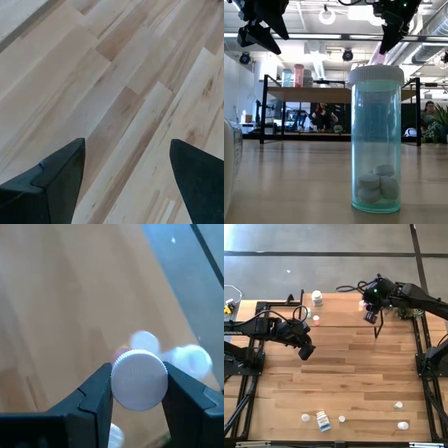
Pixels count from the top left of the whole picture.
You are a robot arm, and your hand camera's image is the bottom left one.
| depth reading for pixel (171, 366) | 9.8 cm |
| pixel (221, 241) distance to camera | 177.4 cm |
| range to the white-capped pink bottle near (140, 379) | 8.9 cm |
